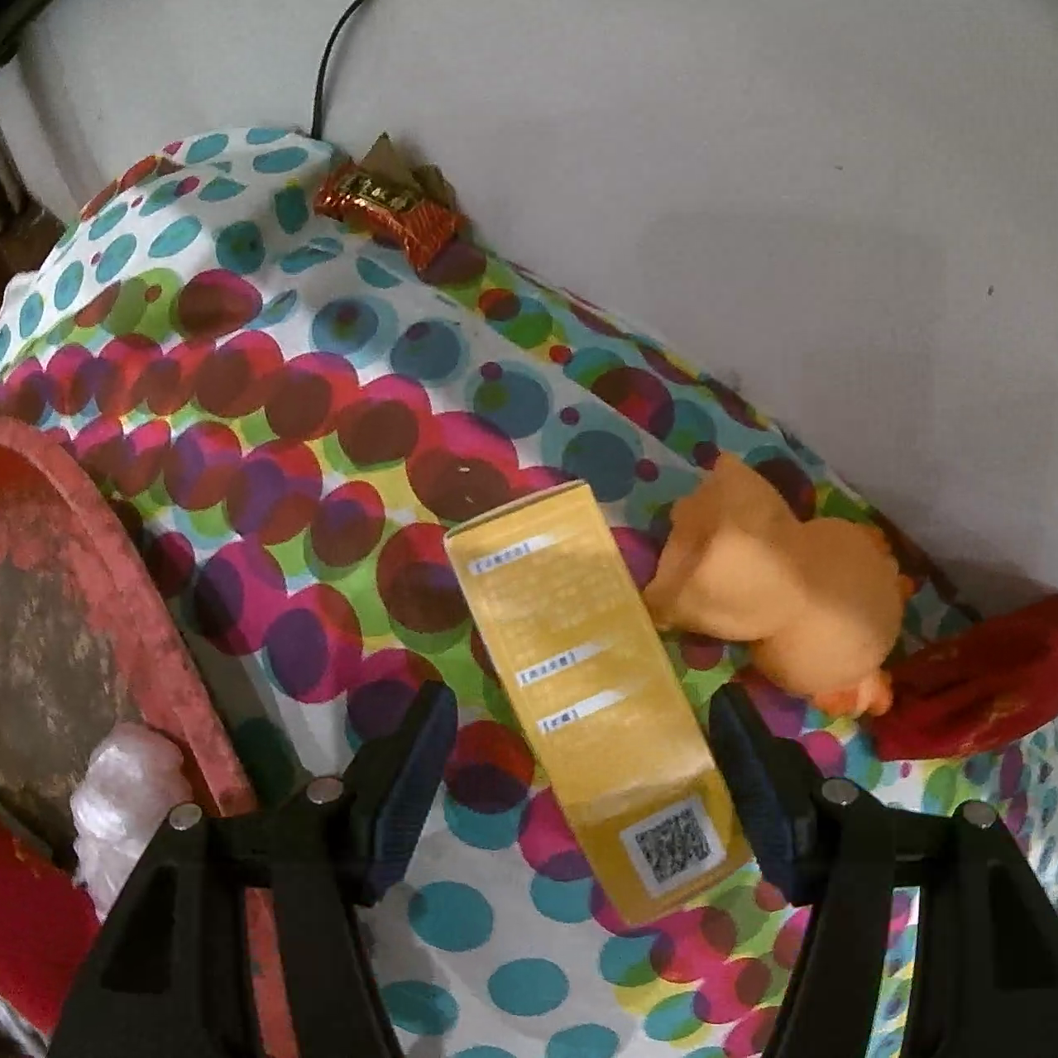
**If a vertical line is drawn on the image halfway between the orange toy at (797, 596) and the red candy at (388, 207), is the orange toy at (797, 596) to its right or left?**
right

**For an observer opposite the camera and looking at it, does the red candy at (388, 207) appear to the left of the orange toy at (797, 596)?**
no

